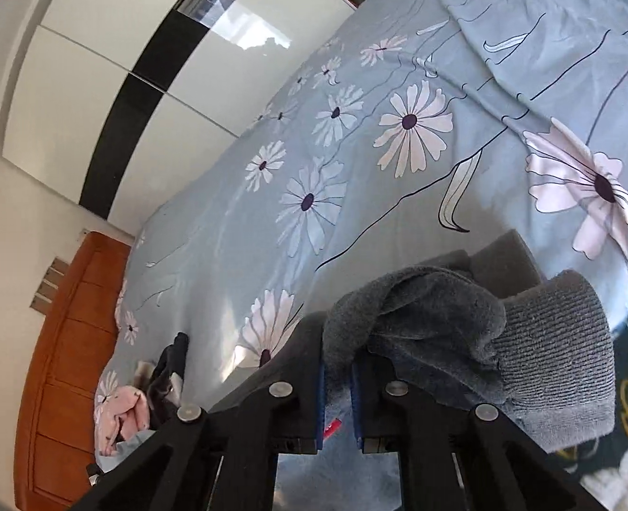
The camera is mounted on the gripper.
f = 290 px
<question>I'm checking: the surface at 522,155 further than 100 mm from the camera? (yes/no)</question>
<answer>yes</answer>
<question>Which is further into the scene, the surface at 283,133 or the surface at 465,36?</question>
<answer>the surface at 283,133</answer>
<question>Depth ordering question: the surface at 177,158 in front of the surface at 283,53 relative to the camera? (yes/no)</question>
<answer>no</answer>
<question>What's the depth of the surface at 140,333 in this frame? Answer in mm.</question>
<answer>about 1054 mm</answer>
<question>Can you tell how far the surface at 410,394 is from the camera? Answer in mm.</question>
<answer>about 68 mm</answer>
